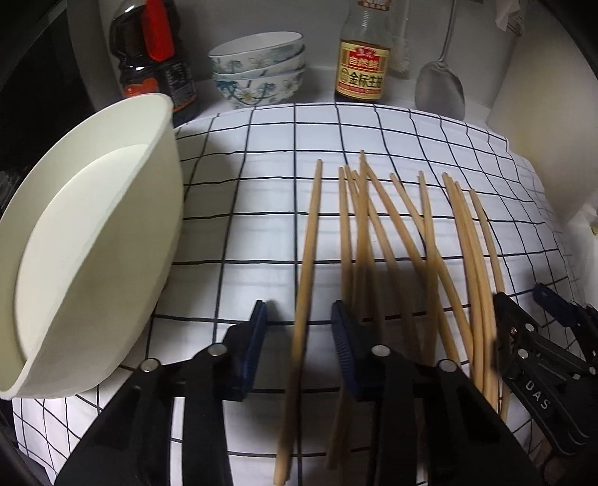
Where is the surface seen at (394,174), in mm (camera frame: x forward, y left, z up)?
(192, -89, 70)

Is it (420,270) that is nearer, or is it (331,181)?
(420,270)

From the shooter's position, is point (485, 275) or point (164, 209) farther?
point (485, 275)

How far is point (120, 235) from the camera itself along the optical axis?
7.1cm

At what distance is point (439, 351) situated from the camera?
0.113 m

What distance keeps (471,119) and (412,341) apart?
0.467m

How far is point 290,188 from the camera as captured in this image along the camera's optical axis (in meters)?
0.178

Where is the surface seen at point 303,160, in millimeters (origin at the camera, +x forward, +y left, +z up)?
(198, -4, 81)

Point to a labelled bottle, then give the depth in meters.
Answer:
(361,64), 0.199 meters

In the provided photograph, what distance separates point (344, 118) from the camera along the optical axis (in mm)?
217

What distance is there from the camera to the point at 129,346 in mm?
97

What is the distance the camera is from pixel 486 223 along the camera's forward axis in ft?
0.540

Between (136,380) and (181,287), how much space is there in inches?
3.40

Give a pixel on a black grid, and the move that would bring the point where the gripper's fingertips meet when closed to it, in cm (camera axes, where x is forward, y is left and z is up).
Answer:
(261,194), offset (4.5, 2.9, 7.8)

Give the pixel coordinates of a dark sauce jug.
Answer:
(154, 64)

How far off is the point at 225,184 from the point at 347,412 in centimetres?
18.7

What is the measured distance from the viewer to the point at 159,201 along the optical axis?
10.0 centimetres

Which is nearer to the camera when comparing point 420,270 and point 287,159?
point 420,270

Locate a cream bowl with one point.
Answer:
(93, 243)

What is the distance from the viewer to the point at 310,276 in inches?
5.53

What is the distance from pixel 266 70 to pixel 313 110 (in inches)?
2.77

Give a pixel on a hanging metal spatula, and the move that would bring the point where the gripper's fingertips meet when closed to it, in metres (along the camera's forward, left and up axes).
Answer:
[439,86], offset (0.080, -0.194, 0.260)
